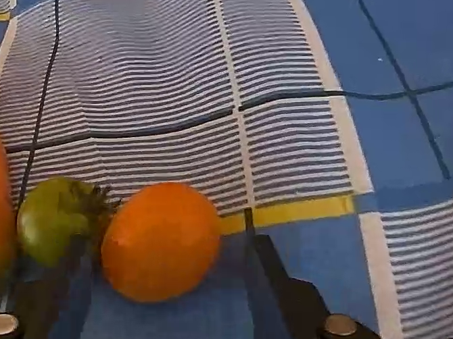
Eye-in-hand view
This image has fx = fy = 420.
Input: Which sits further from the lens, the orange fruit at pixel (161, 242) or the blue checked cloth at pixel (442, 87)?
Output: The blue checked cloth.
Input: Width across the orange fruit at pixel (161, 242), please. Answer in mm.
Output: 32 mm.
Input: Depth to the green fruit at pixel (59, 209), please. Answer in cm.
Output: 12.7 cm.
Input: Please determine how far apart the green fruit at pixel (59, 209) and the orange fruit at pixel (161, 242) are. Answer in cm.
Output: 3.6 cm.
